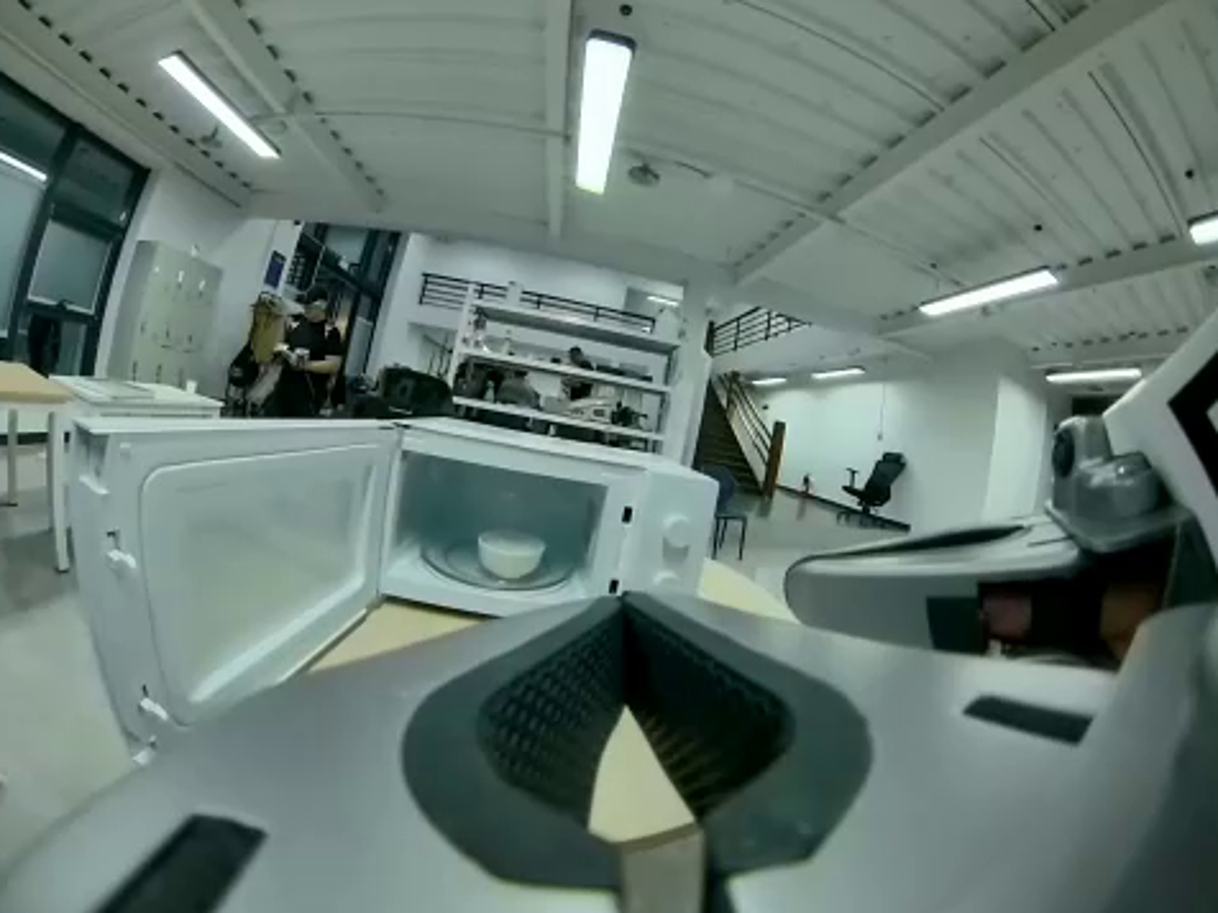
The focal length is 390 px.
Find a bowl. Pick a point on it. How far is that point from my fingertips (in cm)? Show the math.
Where the fingertips would meet: pixel (646, 583), depth ≈ 11.0 cm
Bowl: pixel (510, 558), depth ≈ 52.6 cm
Forward = object depth − fingertip depth = 52.6 − 11.0 = 41.6 cm
Right of the fingertips ≈ -16.6 cm
Down from the fingertips ≈ 16.9 cm
Total distance = √(forward² + right² + down²) = √(41.6² + (-16.6)² + 16.9²) = 47.9 cm
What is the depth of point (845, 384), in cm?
517.3
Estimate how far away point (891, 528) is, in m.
4.546
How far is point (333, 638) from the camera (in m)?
0.342
